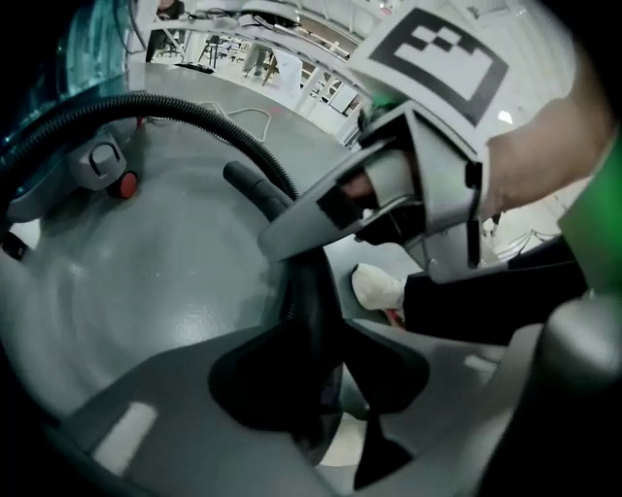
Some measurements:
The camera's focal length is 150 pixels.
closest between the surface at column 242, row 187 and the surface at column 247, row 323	The surface at column 242, row 187
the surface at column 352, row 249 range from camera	0.363 m
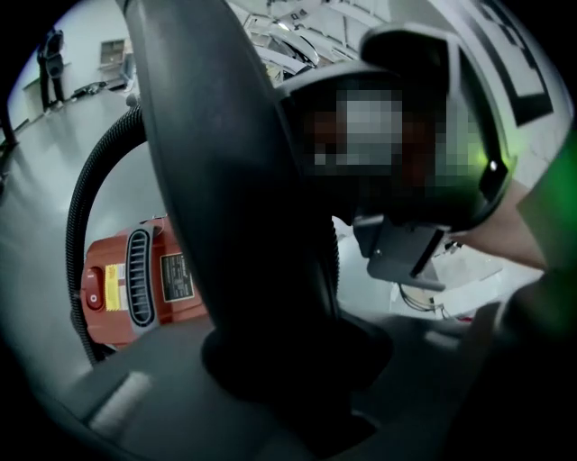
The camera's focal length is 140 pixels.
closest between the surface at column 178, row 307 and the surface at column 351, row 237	The surface at column 178, row 307
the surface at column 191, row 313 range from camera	0.126 m
